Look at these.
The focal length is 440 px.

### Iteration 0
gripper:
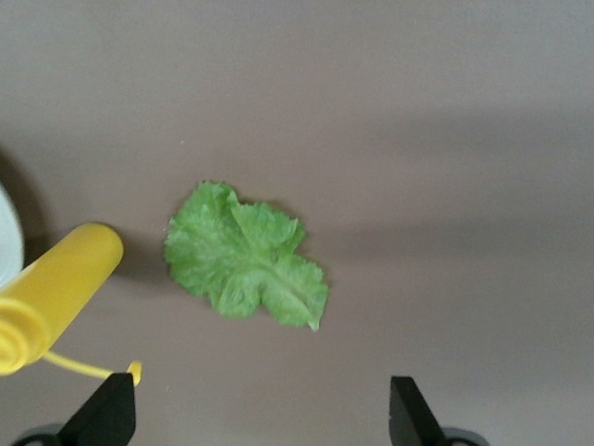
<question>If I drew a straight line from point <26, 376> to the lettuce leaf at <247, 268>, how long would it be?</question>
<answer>About 0.266 metres apart.</answer>
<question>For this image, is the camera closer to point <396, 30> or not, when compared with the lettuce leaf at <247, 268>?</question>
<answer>Yes</answer>
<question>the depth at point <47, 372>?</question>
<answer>The depth is 0.436 metres.</answer>

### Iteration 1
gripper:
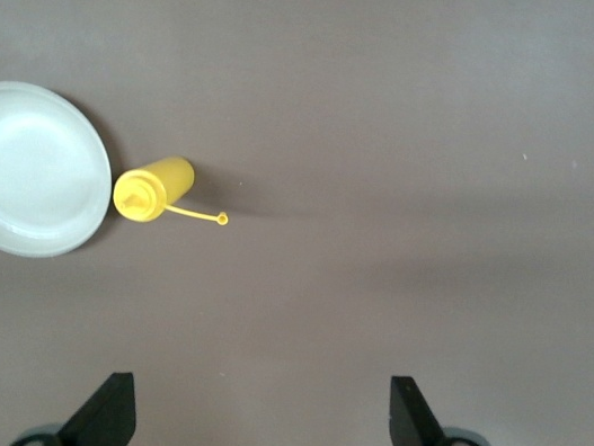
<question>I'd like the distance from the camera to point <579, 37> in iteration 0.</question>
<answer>Close to 0.337 metres.</answer>
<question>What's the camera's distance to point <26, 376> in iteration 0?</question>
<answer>The depth is 0.438 metres.</answer>
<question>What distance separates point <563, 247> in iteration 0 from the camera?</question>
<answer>The camera is 0.401 metres from point <563, 247> in iteration 0.</answer>
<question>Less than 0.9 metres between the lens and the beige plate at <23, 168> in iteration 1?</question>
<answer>Yes</answer>
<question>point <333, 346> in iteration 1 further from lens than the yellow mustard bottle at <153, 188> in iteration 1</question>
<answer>Yes</answer>
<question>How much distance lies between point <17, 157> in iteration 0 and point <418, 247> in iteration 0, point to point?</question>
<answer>Around 0.353 metres, point to point.</answer>
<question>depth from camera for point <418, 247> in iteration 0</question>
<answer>Roughly 0.397 metres.</answer>
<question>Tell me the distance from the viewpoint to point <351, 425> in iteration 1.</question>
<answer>0.631 metres, roughly.</answer>
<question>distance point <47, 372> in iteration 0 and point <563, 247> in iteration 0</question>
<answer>My estimate is 0.516 metres.</answer>
